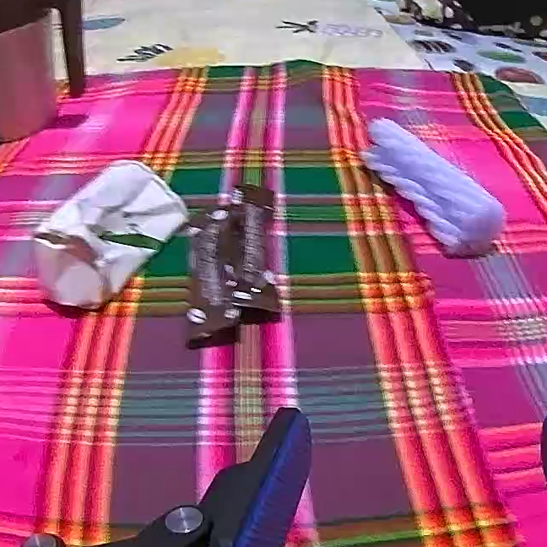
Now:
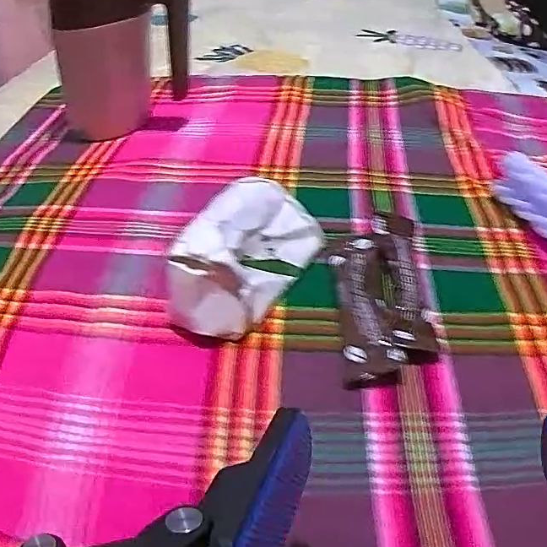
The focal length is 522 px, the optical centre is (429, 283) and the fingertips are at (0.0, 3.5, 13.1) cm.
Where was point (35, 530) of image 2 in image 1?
out of view
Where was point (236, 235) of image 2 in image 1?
[96, 212]
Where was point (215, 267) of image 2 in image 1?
[73, 241]
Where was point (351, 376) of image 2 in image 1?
[191, 336]
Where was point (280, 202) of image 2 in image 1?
[146, 181]
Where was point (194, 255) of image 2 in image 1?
[54, 231]
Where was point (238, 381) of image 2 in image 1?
[94, 345]
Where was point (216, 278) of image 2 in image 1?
[74, 251]
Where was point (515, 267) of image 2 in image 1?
[374, 229]
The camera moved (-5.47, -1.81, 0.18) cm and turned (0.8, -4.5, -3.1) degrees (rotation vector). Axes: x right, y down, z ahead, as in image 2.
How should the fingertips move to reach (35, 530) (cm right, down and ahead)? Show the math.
In image 1: out of view, so can't triangulate
Depth: about 13.2 cm
Right of the camera: about -14.3 cm
Down from the camera: about 8.9 cm
Offset = (right, down, depth) - fingertips = (-14.3, 8.9, 13.2) - (0.0, 3.5, 13.1) = (-14.3, 5.4, 0.1) cm
Would the fingertips close on that exact spot? no
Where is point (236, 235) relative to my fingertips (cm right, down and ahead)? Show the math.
In image 1: (96, 212)
Lens distortion: too large to triangulate
Depth: about 22.2 cm
Right of the camera: about -8.6 cm
Down from the camera: about -2.1 cm
Offset = (right, down, depth) - fingertips = (-8.6, -2.1, 22.2) - (0.0, 3.5, 13.1) = (-8.6, -5.6, 9.1) cm
Would the fingertips close on that exact spot? no
